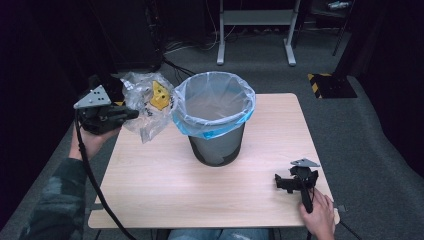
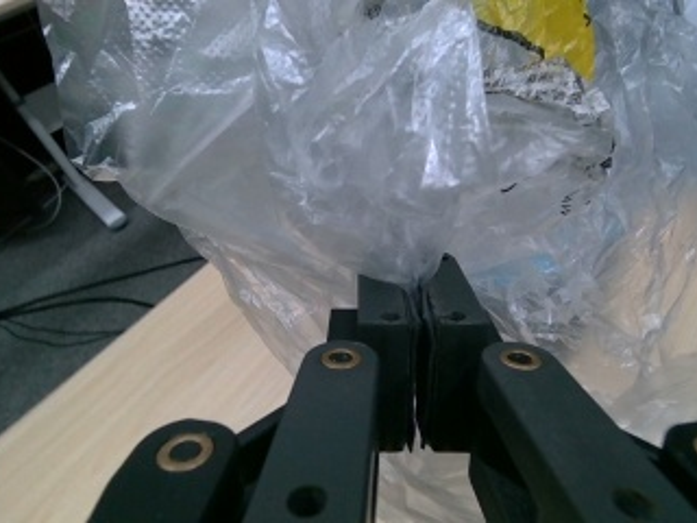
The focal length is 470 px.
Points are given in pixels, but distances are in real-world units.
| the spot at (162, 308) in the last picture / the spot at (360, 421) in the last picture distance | 513 mm. |
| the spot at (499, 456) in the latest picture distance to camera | 72 mm. |
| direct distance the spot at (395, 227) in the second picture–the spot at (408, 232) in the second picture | 3 mm. |
